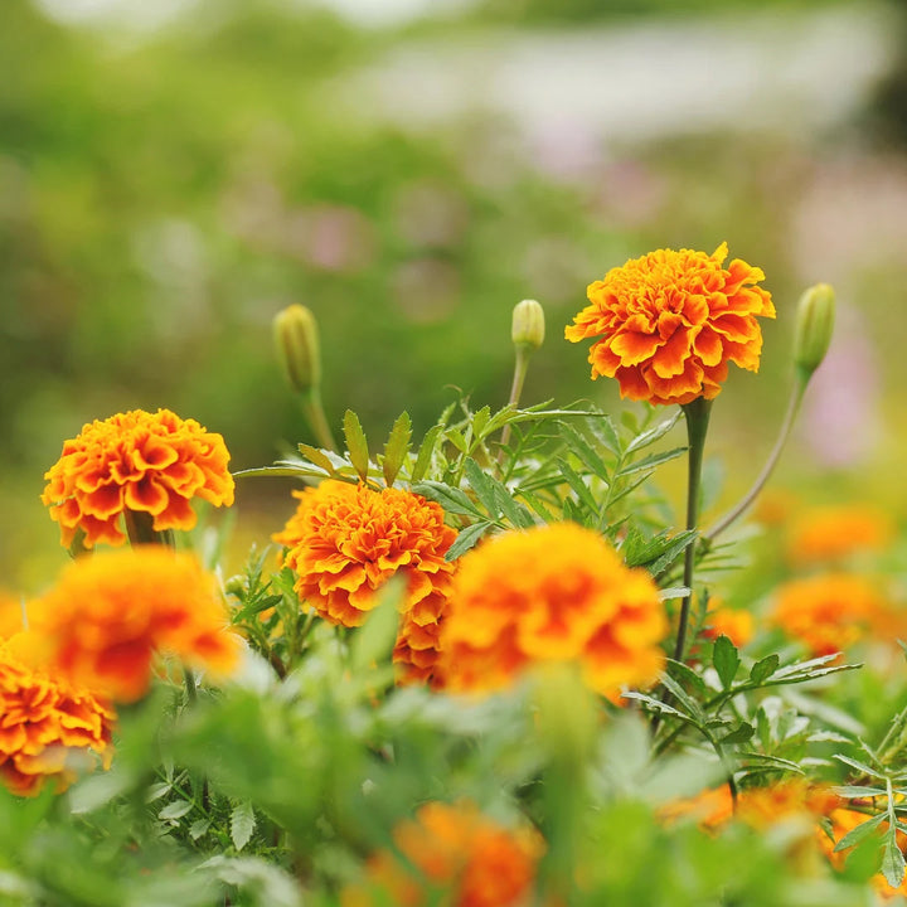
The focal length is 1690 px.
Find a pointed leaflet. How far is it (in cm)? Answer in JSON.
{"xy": [397, 447], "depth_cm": 40.1}
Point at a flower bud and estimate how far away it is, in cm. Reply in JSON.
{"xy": [814, 328], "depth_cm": 46.3}
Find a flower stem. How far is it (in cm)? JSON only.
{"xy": [694, 480], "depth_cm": 41.9}
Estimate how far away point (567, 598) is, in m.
0.30
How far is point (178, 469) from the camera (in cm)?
38.4
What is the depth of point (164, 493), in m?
0.38
